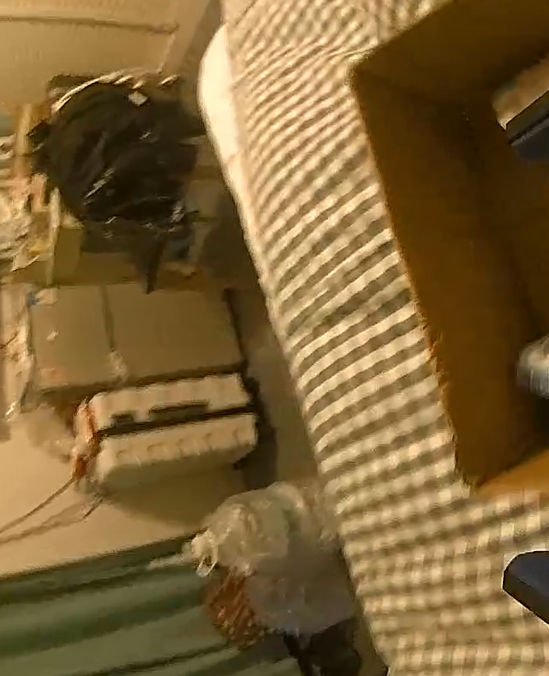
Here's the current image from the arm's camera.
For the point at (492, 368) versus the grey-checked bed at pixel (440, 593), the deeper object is the grey-checked bed at pixel (440, 593).
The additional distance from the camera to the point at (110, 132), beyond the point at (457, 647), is 91.4 centimeters.
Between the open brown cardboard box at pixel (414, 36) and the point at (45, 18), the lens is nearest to the open brown cardboard box at pixel (414, 36).
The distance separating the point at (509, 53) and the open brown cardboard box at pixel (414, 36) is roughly 6.2 centimeters.
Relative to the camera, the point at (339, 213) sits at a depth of 39.2 centimeters.
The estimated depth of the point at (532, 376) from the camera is 23.9 centimeters.
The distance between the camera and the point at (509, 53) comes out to 23.4 centimeters.
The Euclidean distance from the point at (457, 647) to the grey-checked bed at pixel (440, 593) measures 4.7 centimeters.
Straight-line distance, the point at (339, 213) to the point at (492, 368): 19.5 centimeters.
